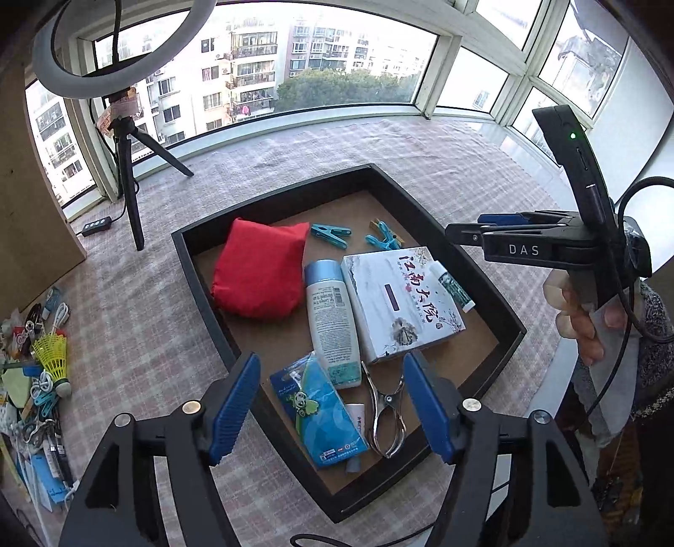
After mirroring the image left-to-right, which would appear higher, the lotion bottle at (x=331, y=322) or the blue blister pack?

the lotion bottle

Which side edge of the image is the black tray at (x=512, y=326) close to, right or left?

right

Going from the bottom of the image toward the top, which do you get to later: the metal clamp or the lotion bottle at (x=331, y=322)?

the lotion bottle

